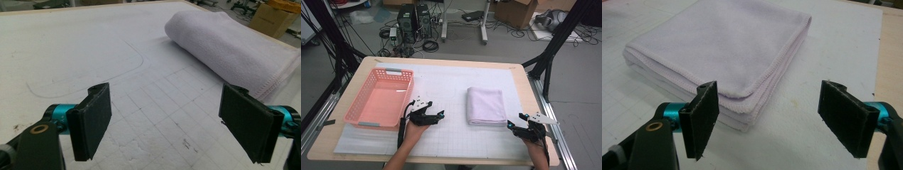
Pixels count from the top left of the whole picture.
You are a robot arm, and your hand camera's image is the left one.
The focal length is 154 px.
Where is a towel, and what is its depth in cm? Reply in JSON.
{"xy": [230, 53], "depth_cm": 20.1}
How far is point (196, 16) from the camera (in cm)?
24.4
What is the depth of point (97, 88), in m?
0.092
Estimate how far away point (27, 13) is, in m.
0.281
